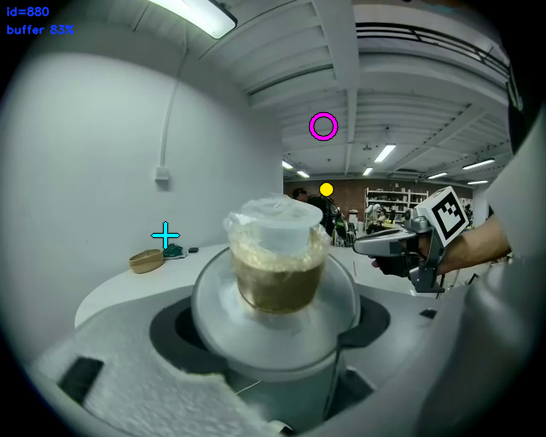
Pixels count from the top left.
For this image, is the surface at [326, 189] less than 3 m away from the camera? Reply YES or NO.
NO.
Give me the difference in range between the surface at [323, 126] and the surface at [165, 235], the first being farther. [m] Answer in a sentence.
How much farther the surface at [323, 126] is than the surface at [165, 235] from the camera: 1.43 m.
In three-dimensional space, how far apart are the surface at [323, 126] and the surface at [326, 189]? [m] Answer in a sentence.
The surface at [326, 189] lies at a distance from the surface at [323, 126] of about 3.48 m.
